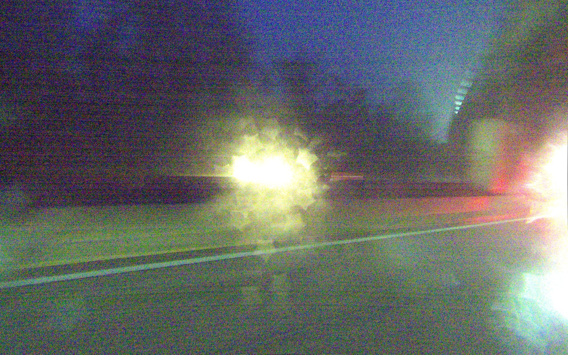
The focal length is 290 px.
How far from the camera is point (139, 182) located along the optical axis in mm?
7834

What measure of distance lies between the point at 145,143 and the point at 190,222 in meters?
31.6

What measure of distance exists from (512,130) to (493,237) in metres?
11.5

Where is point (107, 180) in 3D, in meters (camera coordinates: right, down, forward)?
(-4.61, 0.03, 7.51)

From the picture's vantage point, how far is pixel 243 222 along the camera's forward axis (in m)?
6.82

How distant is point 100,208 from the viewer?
535cm

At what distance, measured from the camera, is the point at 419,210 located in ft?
34.0

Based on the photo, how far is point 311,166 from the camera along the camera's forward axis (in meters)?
18.4

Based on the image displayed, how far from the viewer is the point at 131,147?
3322cm

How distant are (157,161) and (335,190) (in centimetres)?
2790

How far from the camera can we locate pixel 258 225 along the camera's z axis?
274 inches

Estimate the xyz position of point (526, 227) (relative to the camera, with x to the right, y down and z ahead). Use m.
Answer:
(7.68, 1.45, 9.31)

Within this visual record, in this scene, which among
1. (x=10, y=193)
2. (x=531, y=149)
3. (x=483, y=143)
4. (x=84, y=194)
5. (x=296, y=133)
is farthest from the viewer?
(x=296, y=133)

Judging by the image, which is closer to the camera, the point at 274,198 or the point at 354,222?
the point at 274,198

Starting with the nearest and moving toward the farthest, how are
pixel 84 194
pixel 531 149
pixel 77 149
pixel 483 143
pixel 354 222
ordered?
1. pixel 84 194
2. pixel 354 222
3. pixel 483 143
4. pixel 531 149
5. pixel 77 149

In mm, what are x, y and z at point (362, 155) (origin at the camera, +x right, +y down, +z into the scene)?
(5430, -1659, 20747)

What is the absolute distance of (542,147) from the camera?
18.0 metres

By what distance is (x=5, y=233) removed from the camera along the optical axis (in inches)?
183

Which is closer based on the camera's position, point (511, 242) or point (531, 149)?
point (511, 242)

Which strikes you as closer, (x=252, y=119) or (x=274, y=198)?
(x=274, y=198)

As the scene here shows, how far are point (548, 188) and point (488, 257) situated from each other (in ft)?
61.7

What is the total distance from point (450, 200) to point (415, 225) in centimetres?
358

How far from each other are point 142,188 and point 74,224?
260cm
